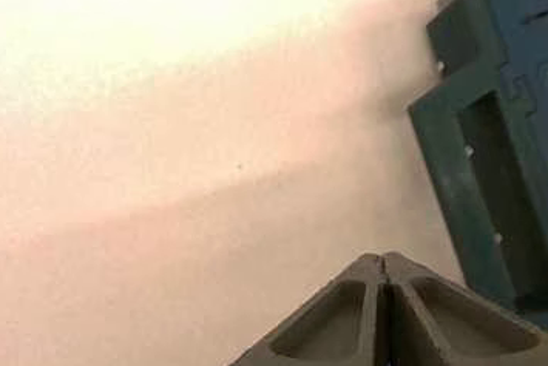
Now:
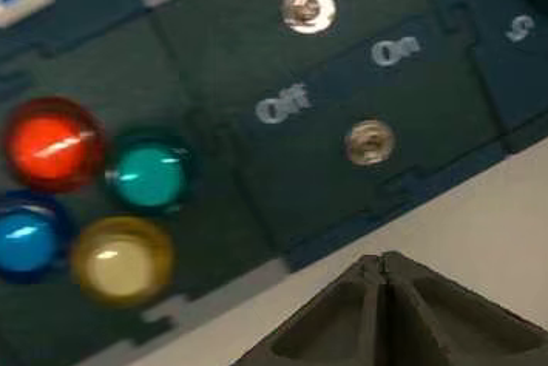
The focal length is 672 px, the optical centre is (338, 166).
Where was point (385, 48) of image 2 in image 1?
out of view
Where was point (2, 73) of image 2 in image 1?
out of view
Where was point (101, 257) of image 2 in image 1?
out of view
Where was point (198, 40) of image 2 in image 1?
out of view
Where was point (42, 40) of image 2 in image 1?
out of view
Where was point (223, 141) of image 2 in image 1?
out of view
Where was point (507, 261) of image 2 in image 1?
out of view
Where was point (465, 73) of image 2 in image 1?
out of view
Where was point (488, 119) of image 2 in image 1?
out of view
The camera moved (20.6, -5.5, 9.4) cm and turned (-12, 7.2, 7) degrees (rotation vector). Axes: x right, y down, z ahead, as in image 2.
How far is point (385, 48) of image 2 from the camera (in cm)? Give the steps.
Same point in image 1: out of view, so can't triangulate
Depth: about 24.6 cm
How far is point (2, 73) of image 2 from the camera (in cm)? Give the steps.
Same point in image 1: out of view, so can't triangulate
Depth: about 21.8 cm
